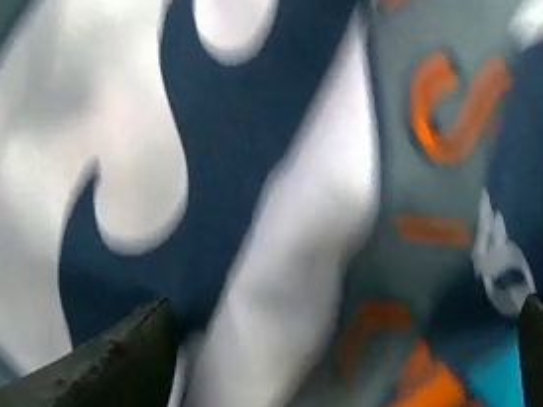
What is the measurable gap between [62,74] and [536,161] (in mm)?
86

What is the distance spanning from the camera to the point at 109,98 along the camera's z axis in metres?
0.140

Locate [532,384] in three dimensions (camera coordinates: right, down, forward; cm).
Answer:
(4.6, 3.2, 13.4)

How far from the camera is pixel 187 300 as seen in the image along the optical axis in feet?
0.471

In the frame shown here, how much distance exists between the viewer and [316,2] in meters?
0.134

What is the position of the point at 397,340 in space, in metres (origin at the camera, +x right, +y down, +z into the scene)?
(0.023, 0.026, 0.142)

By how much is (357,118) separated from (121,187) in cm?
4.4

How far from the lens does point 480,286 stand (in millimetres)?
140

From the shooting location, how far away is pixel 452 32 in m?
0.131

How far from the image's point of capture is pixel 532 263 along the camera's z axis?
139mm

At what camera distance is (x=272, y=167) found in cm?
13.8

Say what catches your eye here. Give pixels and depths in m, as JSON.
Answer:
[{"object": "printed cloth", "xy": [209, 120], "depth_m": 0.139}]

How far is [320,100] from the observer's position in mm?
136

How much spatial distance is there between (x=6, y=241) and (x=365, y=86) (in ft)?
0.228

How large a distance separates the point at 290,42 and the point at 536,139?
47mm
